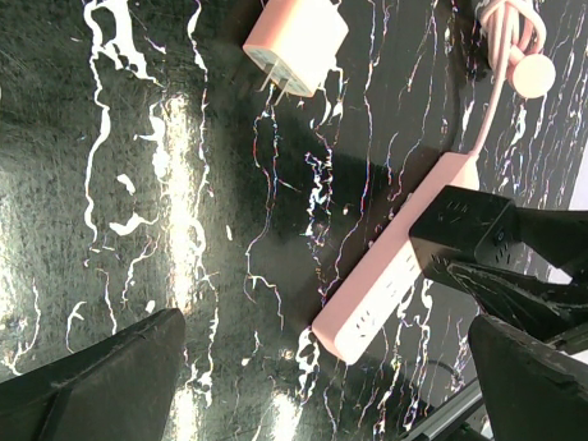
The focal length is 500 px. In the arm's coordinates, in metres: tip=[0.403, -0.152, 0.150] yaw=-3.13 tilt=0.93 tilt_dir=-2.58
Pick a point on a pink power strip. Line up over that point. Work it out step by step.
Pink power strip: pixel (364, 301)
Where the gripper would land: (109, 214)
Offset right in the picture: about 0.163 m
Offset up in the picture: about -0.105 m
Picture right, in the arm's axes = (cos(yaw), sin(yaw)) = (cos(-3.13), sin(-3.13)) = (-1.000, -0.012)
Picture up, in the arm's axes = (-sin(yaw), cos(yaw)) = (0.012, -1.000)
Move = offset right * picture right + offset up * picture up = 0.163 * (-1.000, -0.012) + (-0.105) * (0.012, -1.000) = (-0.164, 0.103) m
New position = tip + move = (0.403, -0.152) + (-0.164, 0.103) = (0.239, -0.049) m
Distance to move = sqrt((-0.164)^2 + 0.103^2) = 0.194 m
Lined up to begin with (within 0.02 m)? 0.194 >= 0.02, so no
